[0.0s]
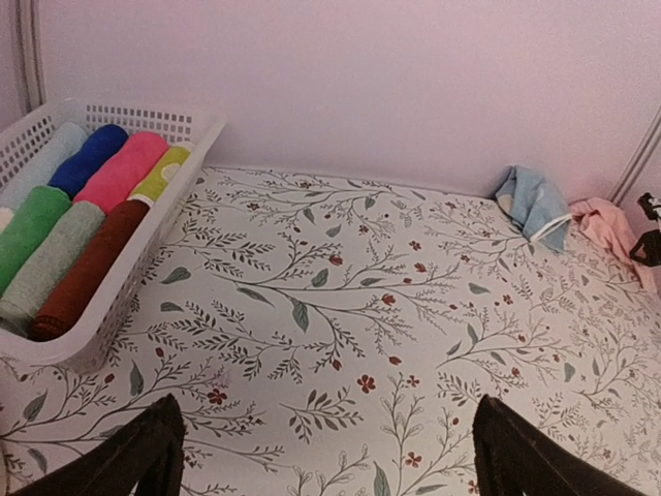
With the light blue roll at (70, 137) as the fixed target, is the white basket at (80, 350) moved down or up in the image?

up

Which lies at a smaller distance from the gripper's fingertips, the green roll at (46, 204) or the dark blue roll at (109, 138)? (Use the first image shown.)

the green roll

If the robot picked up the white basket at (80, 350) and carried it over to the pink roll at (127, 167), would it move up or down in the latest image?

up

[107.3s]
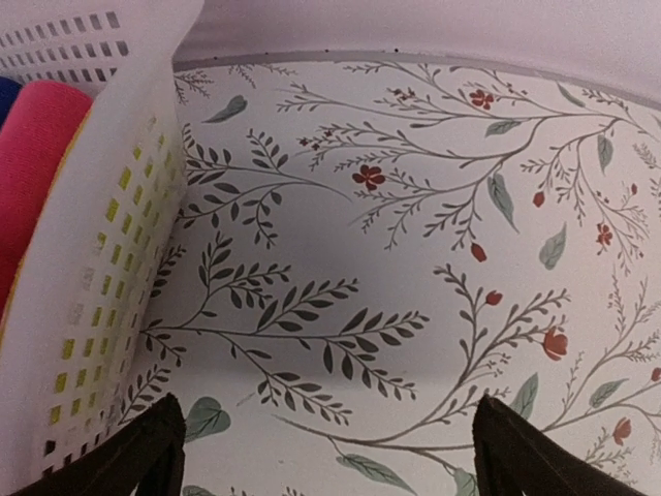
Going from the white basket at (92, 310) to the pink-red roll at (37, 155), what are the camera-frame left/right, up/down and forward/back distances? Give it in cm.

4 cm to the left, then 6 cm up, then 1 cm forward

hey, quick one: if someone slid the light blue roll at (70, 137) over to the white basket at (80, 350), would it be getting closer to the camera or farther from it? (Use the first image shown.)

closer

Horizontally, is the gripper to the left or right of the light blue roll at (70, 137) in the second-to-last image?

right

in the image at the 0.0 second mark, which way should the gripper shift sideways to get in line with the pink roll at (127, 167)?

left

